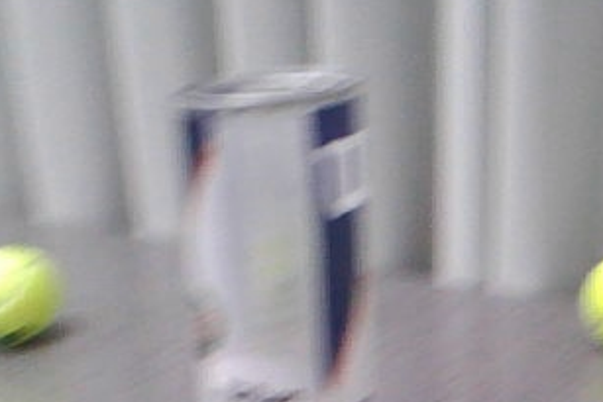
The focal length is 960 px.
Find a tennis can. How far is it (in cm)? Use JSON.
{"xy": [277, 259], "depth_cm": 38.1}
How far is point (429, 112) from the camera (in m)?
0.772
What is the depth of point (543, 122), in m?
0.706
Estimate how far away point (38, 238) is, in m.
0.966
